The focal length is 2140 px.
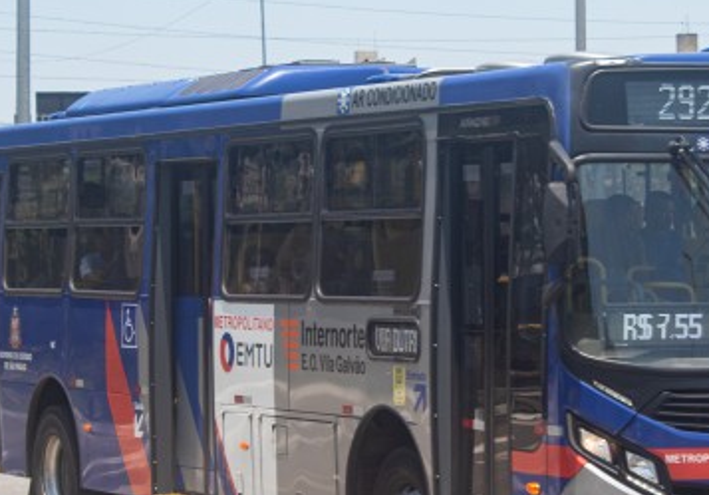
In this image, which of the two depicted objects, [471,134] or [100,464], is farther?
[100,464]

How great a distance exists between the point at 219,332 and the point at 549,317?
411 centimetres

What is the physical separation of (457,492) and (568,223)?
2.02 m

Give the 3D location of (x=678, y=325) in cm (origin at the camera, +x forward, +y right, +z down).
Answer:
(1090, 165, 40)

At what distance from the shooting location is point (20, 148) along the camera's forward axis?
58.4 ft

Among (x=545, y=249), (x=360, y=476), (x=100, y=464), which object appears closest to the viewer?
(x=545, y=249)

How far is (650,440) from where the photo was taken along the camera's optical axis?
424 inches

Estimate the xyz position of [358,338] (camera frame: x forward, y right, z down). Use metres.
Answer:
(13.01, 0.02, 0.55)

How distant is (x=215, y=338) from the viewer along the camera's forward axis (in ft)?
48.4

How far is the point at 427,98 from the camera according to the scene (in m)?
12.5

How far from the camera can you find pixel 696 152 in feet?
36.6

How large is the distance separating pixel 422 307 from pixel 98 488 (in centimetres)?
488

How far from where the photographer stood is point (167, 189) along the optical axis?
51.2ft

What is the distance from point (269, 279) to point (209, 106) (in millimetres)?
1552

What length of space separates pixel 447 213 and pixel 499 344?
36.5 inches

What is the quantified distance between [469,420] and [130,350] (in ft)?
14.9

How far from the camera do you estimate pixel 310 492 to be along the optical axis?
13.5 m

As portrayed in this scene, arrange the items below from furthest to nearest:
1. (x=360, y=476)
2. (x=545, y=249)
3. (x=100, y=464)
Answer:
(x=100, y=464)
(x=360, y=476)
(x=545, y=249)

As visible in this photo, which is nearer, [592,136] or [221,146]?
[592,136]

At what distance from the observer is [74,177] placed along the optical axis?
667 inches

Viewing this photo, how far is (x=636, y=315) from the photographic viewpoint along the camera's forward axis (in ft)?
35.8

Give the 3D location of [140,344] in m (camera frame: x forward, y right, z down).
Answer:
(15.71, -1.56, 0.71)

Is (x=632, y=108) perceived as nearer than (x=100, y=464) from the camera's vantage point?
Yes
